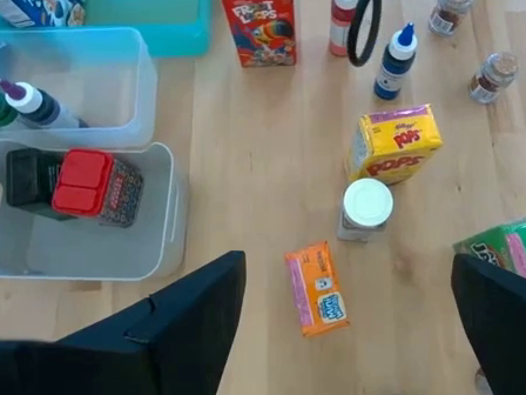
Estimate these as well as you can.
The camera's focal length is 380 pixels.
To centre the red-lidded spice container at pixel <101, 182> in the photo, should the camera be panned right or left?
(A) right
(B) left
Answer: (B)
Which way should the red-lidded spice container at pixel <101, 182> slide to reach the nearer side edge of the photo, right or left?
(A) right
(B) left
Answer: (B)
